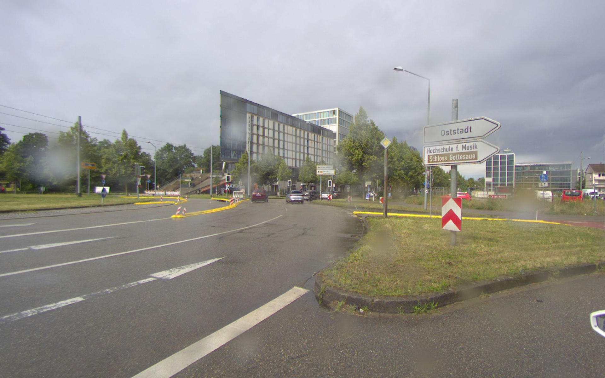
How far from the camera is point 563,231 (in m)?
10.3

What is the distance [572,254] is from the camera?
6.33 metres

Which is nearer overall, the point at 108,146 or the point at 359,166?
the point at 359,166

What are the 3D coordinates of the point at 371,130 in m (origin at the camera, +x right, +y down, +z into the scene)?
(10.61, -9.20, 49.00)

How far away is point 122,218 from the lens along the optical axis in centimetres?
1178

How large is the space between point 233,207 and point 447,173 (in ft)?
71.4

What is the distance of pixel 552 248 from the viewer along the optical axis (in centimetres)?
693

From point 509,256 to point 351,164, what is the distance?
147 ft

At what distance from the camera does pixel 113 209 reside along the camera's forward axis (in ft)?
52.0

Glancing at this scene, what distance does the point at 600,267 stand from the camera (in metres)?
5.98

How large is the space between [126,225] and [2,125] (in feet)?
288

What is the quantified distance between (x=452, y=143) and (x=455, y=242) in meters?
2.29

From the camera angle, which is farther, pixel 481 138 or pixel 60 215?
pixel 60 215

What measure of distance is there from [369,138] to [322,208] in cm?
2047

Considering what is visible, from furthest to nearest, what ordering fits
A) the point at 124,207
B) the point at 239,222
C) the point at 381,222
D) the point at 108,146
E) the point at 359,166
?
the point at 108,146 → the point at 359,166 → the point at 239,222 → the point at 124,207 → the point at 381,222

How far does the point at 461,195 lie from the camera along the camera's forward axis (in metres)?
7.46

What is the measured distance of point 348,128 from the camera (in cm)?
5115

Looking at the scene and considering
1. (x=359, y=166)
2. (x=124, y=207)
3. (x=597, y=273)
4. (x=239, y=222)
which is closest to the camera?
(x=597, y=273)

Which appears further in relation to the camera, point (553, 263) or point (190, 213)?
point (190, 213)

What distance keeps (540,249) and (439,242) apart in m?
2.00

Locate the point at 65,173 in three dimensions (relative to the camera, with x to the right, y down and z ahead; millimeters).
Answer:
(-43456, -3189, 56236)

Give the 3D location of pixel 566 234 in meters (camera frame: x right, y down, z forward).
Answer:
(7.96, 1.26, 9.42)

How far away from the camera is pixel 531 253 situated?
632cm
